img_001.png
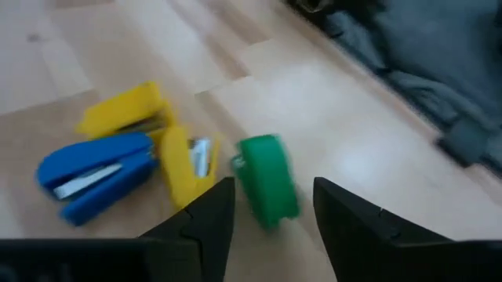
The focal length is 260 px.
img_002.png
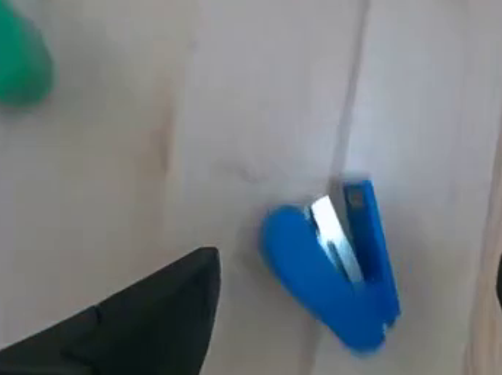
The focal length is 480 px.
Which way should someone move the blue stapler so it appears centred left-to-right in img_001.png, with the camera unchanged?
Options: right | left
right
